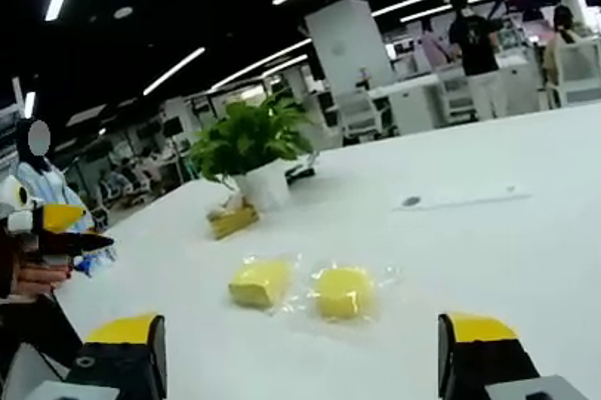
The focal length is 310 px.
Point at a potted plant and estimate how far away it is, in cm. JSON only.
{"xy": [242, 148], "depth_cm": 77.3}
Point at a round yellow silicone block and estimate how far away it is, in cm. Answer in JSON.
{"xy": [344, 289], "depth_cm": 38.1}
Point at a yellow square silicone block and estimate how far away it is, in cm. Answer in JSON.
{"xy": [258, 286], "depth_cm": 46.0}
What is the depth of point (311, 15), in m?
5.169
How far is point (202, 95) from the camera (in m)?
5.404
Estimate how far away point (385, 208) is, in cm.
65.0
